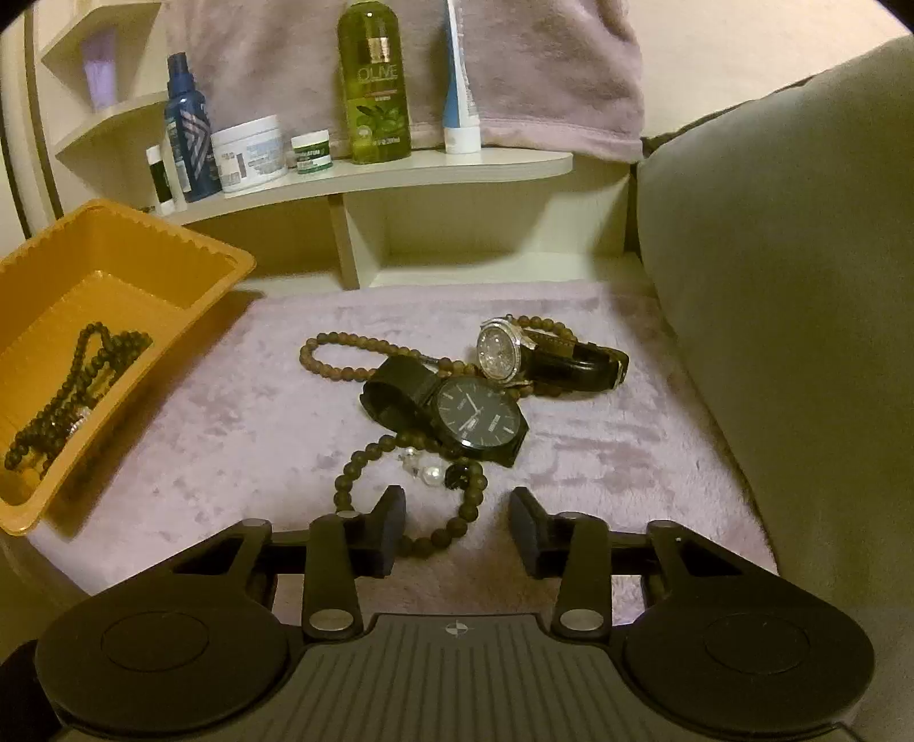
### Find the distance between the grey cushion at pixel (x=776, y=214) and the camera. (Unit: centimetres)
Around 13.6 centimetres.

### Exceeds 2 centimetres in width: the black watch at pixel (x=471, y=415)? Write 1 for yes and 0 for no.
1

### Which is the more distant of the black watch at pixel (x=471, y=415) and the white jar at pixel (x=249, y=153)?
The white jar.

